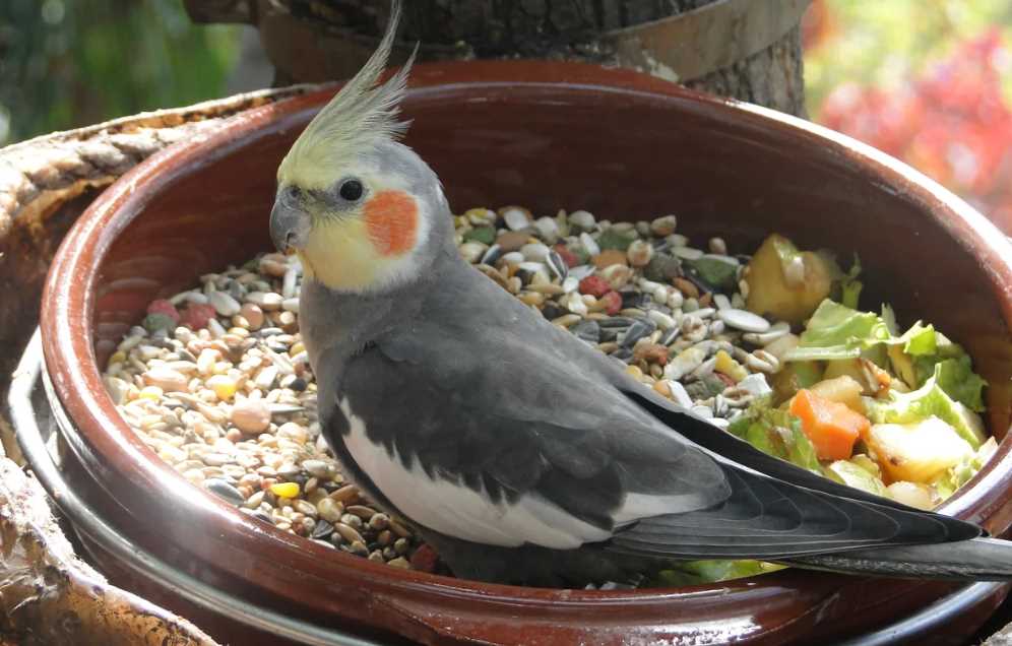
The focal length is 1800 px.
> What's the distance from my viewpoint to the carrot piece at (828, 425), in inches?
20.7 in
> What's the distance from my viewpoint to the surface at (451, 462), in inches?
18.7 in
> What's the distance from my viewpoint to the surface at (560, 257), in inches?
24.2 in
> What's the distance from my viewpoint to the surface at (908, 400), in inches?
21.3 in
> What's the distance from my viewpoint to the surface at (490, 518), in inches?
18.6 in
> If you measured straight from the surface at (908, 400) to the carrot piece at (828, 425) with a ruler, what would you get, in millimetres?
32 mm
